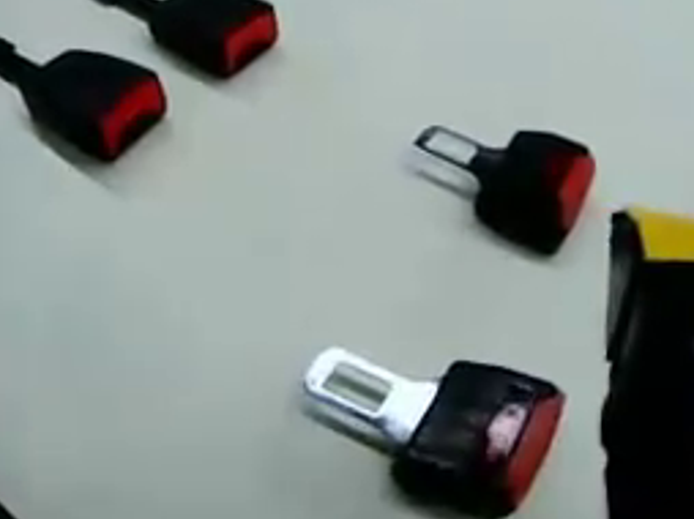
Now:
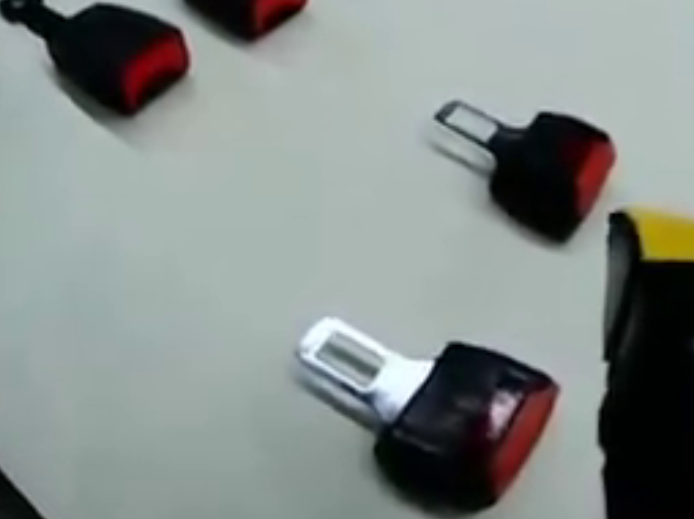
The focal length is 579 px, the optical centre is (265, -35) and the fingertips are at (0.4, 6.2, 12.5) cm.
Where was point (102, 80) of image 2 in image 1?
[80, 127]
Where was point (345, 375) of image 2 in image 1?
[354, 402]
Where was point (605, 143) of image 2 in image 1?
[584, 156]
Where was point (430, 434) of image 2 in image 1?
[444, 451]
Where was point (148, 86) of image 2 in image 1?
[127, 131]
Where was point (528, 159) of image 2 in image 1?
[510, 178]
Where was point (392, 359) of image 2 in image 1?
[398, 383]
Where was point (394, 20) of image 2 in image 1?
[365, 48]
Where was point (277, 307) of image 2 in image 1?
[269, 336]
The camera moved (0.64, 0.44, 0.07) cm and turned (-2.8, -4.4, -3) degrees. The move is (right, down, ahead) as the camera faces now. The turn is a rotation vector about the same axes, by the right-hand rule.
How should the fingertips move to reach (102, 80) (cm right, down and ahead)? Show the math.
In image 1: (80, 127)
Lens distortion: too large to triangulate
Depth ≈ 27.4 cm
Right of the camera ≈ -8.0 cm
Down from the camera ≈ 5.7 cm
Offset = (right, down, depth) - fingertips = (-8.0, 5.7, 27.4) - (0.4, 6.2, 12.5) = (-8.4, -0.5, 14.9) cm
If I closed now, would that point be between the fingertips? no
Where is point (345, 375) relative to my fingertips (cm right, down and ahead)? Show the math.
In image 1: (354, 402)
Lens distortion: too large to triangulate
Depth ≈ 15.4 cm
Right of the camera ≈ 2.6 cm
Down from the camera ≈ 13.5 cm
Offset = (right, down, depth) - fingertips = (2.6, 13.5, 15.4) - (0.4, 6.2, 12.5) = (2.2, 7.3, 2.9) cm
If I closed now, would that point be between the fingertips? no
